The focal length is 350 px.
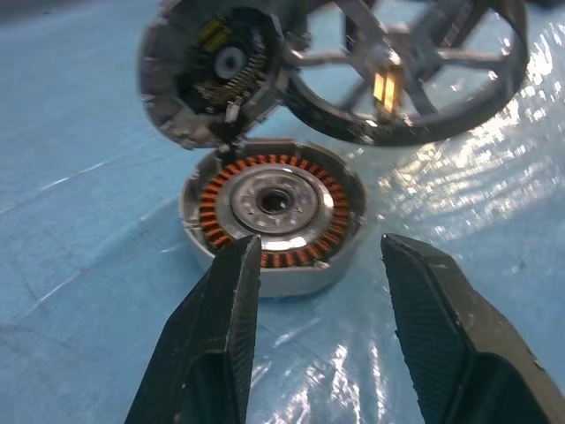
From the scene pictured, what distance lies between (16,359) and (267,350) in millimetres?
107

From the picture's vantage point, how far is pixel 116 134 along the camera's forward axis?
0.249m

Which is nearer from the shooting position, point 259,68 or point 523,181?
point 259,68

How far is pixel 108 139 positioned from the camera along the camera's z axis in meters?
0.245

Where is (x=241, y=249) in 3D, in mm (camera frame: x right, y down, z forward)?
(-10, 9, 88)

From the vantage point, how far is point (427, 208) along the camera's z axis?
219 millimetres

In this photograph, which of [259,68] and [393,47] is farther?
[259,68]

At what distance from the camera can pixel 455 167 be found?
246 millimetres

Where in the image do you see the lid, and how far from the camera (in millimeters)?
[211,66], 146 millimeters

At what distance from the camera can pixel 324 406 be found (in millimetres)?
142

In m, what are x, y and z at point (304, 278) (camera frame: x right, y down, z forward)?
(0.010, 0.029, 0.153)

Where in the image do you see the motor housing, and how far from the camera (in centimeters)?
(273, 212), 16.8 centimeters

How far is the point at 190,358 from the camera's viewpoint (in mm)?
61

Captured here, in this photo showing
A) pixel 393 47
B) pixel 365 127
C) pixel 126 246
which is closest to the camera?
pixel 393 47

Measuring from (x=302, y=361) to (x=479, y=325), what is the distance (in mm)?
105

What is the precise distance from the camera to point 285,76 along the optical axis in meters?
0.154

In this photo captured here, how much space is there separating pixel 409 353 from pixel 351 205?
0.095m

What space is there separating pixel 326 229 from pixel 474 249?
10.1cm

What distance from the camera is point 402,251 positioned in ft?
0.293
